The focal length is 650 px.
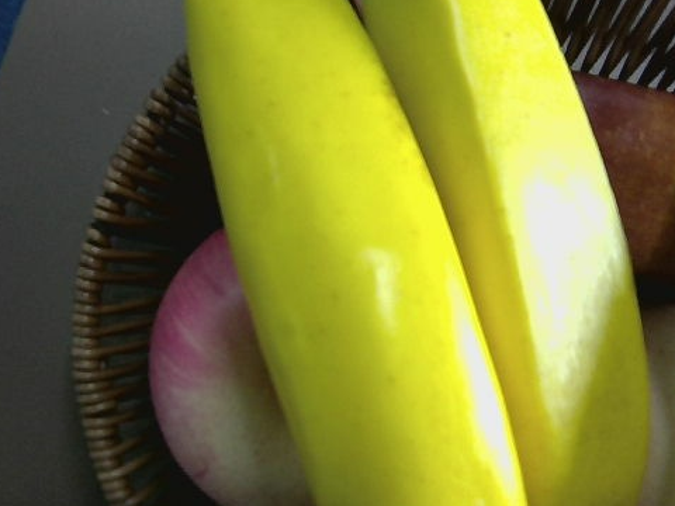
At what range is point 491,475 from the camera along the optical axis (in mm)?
107

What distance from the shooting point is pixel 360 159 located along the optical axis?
0.363 feet

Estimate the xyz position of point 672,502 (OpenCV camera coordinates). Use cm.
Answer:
(7.5, 5.6, 14.5)

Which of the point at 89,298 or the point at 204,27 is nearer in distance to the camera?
the point at 204,27

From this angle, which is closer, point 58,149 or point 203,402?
point 203,402

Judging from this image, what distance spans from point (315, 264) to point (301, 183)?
0.01 m

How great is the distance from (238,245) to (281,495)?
62 mm

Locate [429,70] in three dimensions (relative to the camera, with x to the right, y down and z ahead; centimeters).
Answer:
(1.7, -3.3, 11.5)

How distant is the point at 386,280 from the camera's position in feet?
0.35

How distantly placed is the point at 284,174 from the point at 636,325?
0.231 feet

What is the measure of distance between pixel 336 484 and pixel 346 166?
0.05 meters

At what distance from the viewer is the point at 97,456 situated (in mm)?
182

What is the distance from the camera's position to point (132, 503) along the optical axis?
18.4 centimetres

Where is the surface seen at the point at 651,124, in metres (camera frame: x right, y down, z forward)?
(0.078, -0.032, 0.158)

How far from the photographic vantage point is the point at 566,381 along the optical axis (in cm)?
11.2

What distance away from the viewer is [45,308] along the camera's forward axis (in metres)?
0.22

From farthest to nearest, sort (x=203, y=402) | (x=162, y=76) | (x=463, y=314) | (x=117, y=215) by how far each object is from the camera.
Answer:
(x=162, y=76)
(x=117, y=215)
(x=203, y=402)
(x=463, y=314)

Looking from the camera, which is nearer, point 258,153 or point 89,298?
point 258,153

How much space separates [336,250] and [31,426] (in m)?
0.17

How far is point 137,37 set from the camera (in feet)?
0.71

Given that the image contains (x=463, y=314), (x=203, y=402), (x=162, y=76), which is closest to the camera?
(x=463, y=314)

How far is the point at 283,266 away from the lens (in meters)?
0.11

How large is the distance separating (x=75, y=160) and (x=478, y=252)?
0.16 meters
